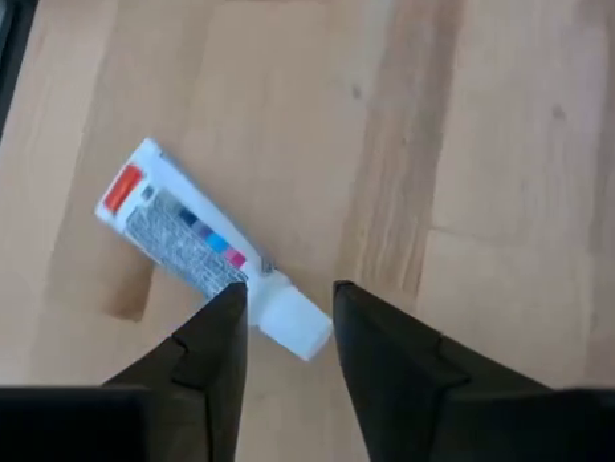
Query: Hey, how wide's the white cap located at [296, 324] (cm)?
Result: 2.2 centimeters.
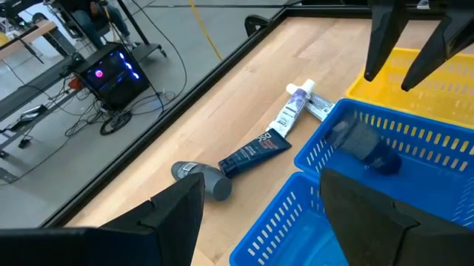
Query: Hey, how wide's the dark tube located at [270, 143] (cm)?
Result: 3.4 centimeters.
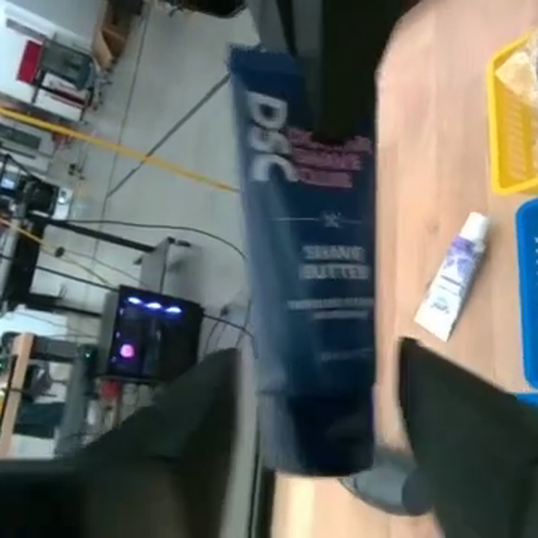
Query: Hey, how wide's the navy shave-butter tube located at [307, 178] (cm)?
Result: 3.1 centimeters.
